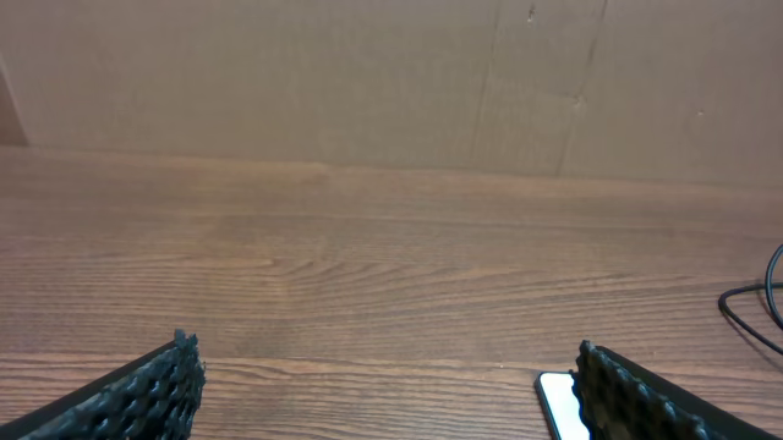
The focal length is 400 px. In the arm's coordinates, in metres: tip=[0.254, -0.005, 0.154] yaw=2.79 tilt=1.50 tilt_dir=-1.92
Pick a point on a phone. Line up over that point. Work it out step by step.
Phone: pixel (553, 383)
Going straight down, the gripper lands: below the image
Gap right in the image ≈ 0.131 m
Gap up in the image ≈ 0.123 m
Image right, in the arm's axes = (cos(yaw), sin(yaw)) = (cos(2.79), sin(2.79)) = (-0.939, 0.344)
Image up, in the arm's axes = (-sin(yaw), cos(yaw)) = (-0.344, -0.939)
Move = gap right × image right + gap up × image up = 0.131 × (-0.939, 0.344) + 0.123 × (-0.344, -0.939) = (-0.165, -0.070) m
Goal = tip + move = (0.254, -0.005) + (-0.165, -0.070) = (0.089, -0.075) m
Length of the move = √((-0.165)² + (-0.070)²) = 0.179 m
Lined up before the move (within 0.02 m)? 0.179 ≥ 0.02, so no
